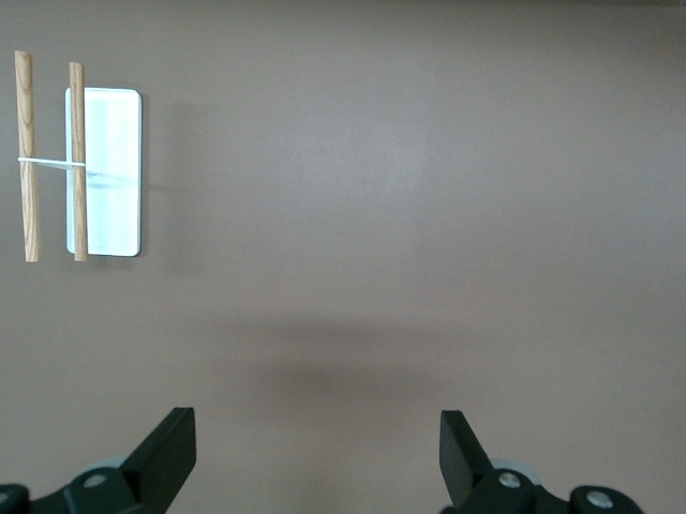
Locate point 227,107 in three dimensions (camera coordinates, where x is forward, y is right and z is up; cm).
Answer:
(59.0, -16.9, 22.0)

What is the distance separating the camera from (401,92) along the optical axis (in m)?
0.581

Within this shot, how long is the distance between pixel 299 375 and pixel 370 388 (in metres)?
0.109

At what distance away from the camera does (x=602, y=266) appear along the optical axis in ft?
1.962

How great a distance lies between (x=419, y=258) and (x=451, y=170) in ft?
0.437

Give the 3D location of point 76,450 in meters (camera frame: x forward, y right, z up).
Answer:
(0.652, -0.427, -0.299)

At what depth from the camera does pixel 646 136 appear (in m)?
0.577

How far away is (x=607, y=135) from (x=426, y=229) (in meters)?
0.285

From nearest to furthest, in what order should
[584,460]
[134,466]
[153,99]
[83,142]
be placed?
[134,466] < [83,142] < [153,99] < [584,460]

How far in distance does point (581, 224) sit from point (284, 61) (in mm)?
482

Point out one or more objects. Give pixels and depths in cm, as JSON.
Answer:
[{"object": "rack", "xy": [113, 161], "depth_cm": 60.0}]

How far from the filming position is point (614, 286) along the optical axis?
0.601 metres

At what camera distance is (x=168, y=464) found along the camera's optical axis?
12.8 cm

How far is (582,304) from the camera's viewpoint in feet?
1.984

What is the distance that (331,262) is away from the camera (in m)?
0.609

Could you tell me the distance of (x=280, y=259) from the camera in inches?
24.04

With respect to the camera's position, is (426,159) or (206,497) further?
(206,497)

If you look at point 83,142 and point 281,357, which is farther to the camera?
point 281,357
